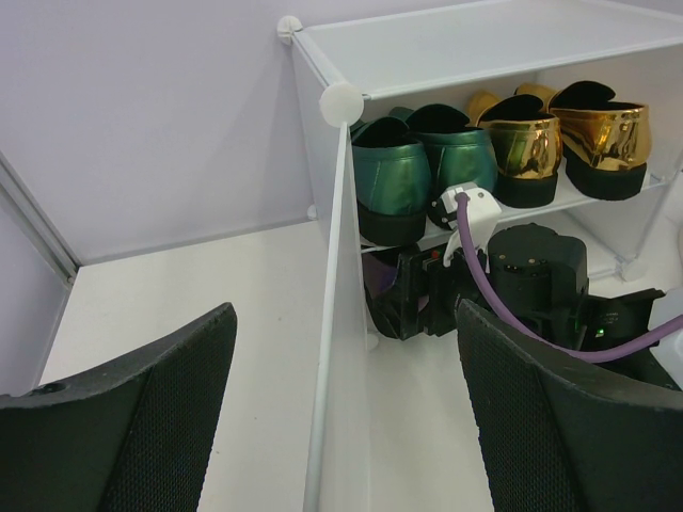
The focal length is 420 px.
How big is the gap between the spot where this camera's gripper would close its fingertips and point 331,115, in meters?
0.241

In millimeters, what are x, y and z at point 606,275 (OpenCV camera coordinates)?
(373, 24, 596)

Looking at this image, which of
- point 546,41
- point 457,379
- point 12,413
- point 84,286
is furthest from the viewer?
point 84,286

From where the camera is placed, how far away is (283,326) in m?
0.594

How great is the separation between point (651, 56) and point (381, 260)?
1.275ft

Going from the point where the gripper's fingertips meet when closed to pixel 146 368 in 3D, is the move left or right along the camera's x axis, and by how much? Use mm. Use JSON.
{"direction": "left", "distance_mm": 41}

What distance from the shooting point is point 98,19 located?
52.6 cm

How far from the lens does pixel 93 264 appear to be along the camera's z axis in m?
0.748

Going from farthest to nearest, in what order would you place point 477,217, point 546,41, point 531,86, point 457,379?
point 531,86, point 457,379, point 546,41, point 477,217

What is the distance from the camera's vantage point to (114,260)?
735 mm

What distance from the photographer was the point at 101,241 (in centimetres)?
73.1

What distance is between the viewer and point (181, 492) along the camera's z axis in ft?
0.331

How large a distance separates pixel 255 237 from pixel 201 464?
0.653 metres

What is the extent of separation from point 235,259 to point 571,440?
67.7 cm

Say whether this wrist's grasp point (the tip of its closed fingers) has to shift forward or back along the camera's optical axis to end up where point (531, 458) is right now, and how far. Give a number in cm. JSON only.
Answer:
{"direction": "back", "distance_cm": 6.2}

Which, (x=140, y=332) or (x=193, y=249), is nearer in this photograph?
(x=140, y=332)

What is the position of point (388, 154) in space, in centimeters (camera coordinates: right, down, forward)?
(4.1, -10.4, 41.4)

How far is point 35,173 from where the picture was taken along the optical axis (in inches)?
24.79

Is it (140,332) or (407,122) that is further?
(140,332)

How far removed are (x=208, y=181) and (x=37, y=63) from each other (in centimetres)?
26.7

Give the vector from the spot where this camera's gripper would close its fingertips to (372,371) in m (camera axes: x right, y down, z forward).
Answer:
(0.033, 0.122, 0.372)

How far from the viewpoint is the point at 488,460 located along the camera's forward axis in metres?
0.115

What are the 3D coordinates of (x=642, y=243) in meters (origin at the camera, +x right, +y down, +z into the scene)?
(0.404, -0.021, 0.564)

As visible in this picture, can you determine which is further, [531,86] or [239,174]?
[239,174]

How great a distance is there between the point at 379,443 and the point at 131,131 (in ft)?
1.832

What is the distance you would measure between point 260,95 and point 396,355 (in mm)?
430

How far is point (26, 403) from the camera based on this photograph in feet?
0.207
